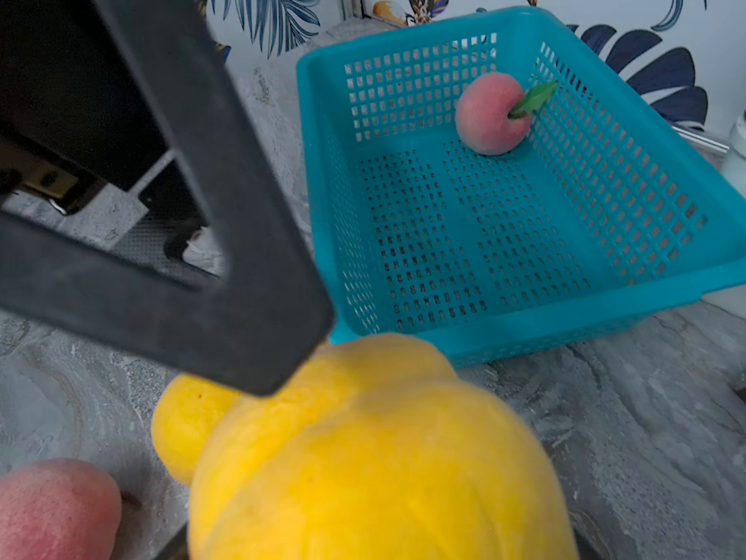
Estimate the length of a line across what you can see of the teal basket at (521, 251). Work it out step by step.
True span ≈ 25.9 cm
Edges: (311, 223), (687, 143)
Apparent span = √((687 - 311)² + (223 - 143)²) = 384 px
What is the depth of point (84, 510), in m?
0.238
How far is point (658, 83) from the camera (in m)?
0.469
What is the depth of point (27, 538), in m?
0.218
